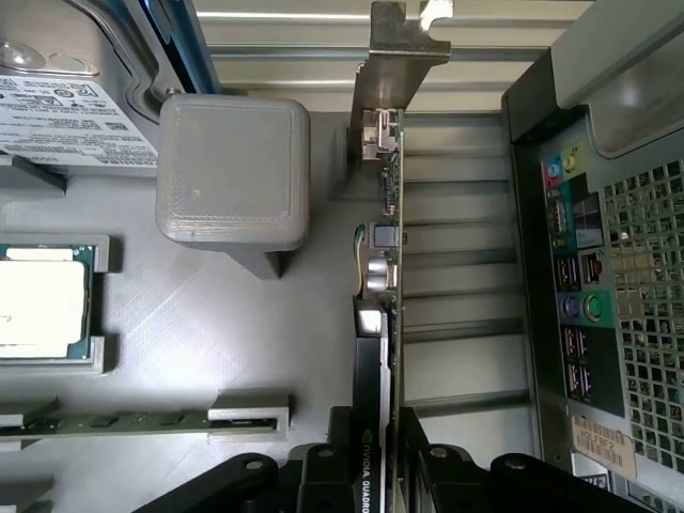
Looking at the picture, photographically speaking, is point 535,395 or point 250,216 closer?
point 250,216

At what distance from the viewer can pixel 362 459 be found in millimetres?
136

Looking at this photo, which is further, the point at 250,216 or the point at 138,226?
the point at 138,226

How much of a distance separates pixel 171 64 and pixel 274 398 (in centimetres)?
15.1

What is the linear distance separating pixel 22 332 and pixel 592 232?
0.258 metres

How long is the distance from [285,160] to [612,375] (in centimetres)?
17.5

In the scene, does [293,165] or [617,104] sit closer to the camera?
[293,165]

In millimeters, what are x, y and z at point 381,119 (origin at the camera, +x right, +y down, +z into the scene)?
(14, -49, 143)

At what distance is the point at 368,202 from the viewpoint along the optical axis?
0.734 ft

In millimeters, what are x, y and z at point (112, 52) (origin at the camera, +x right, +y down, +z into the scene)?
(-58, -53, 105)

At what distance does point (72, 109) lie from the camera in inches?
5.27

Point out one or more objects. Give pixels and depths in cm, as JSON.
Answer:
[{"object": "CPU", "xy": [37, 306], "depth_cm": 18.7}, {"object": "grey holder tray", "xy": [215, 343], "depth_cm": 20.8}, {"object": "memory stick", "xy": [107, 421], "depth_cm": 18.7}, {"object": "grey block", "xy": [230, 172], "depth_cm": 7.6}, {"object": "gpu", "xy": [383, 277], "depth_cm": 14.7}]

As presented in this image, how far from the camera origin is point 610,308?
0.177m

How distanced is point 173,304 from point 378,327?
11.6 cm

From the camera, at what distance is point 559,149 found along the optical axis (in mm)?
205

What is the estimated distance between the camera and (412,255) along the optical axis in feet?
0.760

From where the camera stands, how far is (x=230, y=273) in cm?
21.2

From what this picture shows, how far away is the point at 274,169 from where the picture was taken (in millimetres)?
77
